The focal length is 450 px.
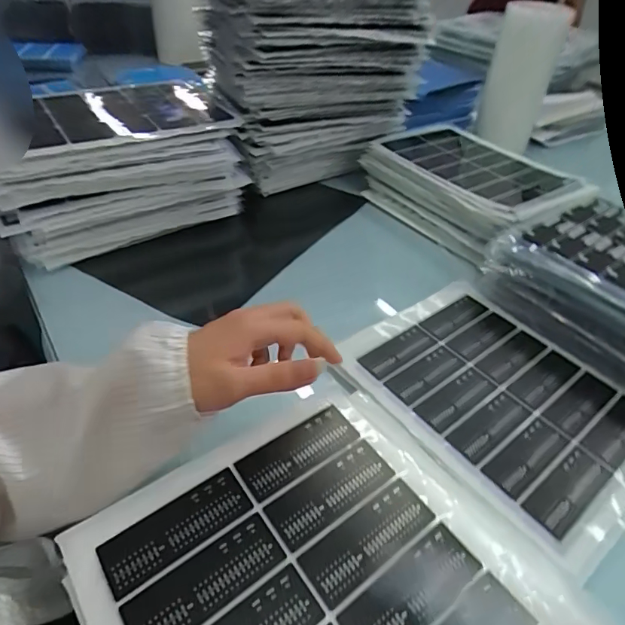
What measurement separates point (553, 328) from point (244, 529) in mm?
418

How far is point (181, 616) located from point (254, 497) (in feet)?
0.26

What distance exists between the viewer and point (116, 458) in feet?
1.00

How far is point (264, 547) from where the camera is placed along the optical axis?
28.4cm

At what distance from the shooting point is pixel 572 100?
3.310 feet

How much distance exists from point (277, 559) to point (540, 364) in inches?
13.68

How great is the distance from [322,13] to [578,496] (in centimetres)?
60.2

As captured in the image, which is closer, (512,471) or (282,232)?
(512,471)

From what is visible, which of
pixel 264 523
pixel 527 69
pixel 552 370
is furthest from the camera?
pixel 527 69

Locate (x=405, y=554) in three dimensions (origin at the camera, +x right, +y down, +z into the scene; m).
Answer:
(0.060, 0.156, 0.289)

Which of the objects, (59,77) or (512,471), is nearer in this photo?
(512,471)

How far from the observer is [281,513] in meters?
0.30

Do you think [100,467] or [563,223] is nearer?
[100,467]

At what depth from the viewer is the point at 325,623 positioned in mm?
257

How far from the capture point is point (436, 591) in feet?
0.90

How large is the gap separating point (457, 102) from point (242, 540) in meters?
0.87

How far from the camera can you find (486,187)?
0.64 meters

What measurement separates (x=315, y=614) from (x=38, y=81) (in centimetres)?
160.2

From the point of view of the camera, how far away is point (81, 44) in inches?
51.65

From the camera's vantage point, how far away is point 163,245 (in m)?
0.64

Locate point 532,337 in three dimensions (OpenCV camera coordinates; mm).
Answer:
(251, 29, 511)

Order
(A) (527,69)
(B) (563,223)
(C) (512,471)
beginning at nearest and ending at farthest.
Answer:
(C) (512,471), (B) (563,223), (A) (527,69)

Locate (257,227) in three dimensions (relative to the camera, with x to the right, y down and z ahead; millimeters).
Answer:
(-88, -136, 713)
